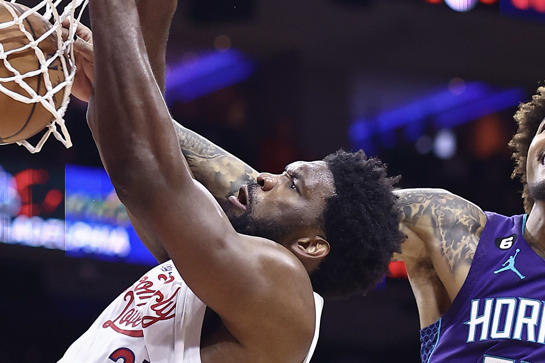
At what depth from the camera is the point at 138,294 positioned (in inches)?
206

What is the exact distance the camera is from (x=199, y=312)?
499cm

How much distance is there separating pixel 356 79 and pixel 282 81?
3184mm

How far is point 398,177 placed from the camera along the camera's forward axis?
6.27 meters

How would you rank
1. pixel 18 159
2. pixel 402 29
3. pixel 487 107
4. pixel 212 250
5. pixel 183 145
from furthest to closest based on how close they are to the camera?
pixel 487 107
pixel 402 29
pixel 18 159
pixel 183 145
pixel 212 250

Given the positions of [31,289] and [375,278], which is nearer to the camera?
[375,278]

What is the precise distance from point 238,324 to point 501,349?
8.45ft

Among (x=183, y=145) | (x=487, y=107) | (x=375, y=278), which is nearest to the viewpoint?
(x=375, y=278)

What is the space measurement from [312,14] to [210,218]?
59.3ft

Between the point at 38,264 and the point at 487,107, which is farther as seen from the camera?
the point at 487,107

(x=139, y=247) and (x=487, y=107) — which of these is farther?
(x=487, y=107)

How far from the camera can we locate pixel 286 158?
22.4m

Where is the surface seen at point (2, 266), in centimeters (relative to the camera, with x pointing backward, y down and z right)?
(-1993, 73, -233)

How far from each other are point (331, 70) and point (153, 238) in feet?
61.9

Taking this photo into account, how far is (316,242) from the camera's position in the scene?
524 centimetres

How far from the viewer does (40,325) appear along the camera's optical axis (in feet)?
68.6

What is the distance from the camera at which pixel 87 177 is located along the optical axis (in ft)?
66.2

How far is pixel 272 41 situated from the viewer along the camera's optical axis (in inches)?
928

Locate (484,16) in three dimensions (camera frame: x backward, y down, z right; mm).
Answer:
(-23012, -1640, 2108)

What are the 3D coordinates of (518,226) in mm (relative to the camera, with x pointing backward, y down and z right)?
(-7725, 148, 817)

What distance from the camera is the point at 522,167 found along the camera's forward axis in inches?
324

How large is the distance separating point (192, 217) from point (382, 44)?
65.5 feet

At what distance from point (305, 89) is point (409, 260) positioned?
1649 cm
